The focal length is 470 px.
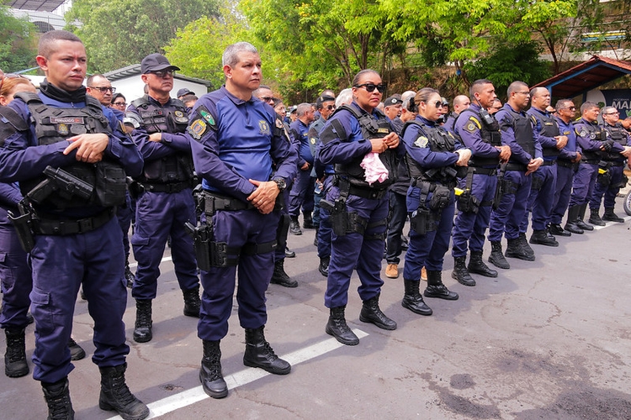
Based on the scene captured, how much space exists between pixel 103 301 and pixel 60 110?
1139mm

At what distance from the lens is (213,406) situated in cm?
311

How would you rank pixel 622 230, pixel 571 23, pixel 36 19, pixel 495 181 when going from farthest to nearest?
pixel 36 19 → pixel 571 23 → pixel 622 230 → pixel 495 181

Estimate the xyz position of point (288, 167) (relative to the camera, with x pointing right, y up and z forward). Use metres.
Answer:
(-0.20, 0.31, 3.46)

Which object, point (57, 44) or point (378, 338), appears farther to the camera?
point (378, 338)

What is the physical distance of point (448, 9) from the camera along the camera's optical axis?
1395cm

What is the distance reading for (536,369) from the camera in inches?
145

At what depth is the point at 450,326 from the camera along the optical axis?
4445 millimetres

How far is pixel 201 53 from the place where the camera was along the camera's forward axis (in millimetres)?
28672

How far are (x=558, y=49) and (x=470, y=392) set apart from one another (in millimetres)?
17928

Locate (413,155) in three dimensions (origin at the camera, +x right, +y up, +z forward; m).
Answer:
(0.96, 0.53, 4.66)

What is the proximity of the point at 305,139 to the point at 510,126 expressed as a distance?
3.05 m

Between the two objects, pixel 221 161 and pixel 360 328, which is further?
pixel 360 328

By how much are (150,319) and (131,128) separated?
66.1 inches

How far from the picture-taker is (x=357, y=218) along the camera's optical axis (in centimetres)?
396

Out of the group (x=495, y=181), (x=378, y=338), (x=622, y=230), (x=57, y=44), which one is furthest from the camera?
(x=622, y=230)

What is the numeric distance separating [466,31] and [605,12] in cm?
587

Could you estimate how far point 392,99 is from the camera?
652cm

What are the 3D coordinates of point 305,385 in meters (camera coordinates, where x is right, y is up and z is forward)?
(-0.07, -1.25, 3.37)

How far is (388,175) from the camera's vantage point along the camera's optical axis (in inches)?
157

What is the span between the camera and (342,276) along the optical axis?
4.06 m

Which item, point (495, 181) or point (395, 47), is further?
point (395, 47)

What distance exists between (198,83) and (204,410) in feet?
74.8
